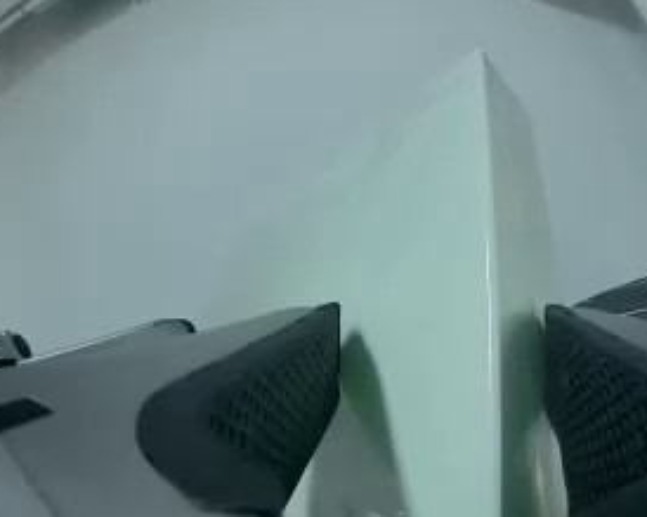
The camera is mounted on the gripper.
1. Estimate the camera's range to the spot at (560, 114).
The spot at (560, 114) lies at roughly 97.5 cm from the camera.
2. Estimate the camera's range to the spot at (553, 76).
The spot at (553, 76) lies at roughly 96.9 cm from the camera.
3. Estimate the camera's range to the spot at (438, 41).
The spot at (438, 41) lies at roughly 107.7 cm from the camera.
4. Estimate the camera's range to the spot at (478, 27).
The spot at (478, 27) lies at roughly 103.0 cm from the camera.
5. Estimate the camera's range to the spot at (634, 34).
The spot at (634, 34) lies at roughly 84.6 cm from the camera.
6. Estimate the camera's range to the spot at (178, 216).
The spot at (178, 216) lies at roughly 137.6 cm from the camera.
